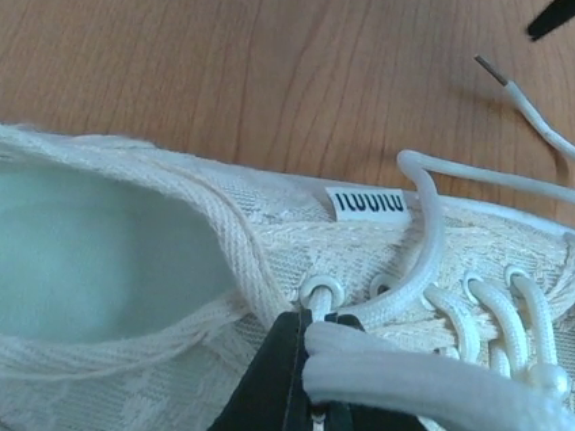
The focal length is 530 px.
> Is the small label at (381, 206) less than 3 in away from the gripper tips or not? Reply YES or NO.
YES
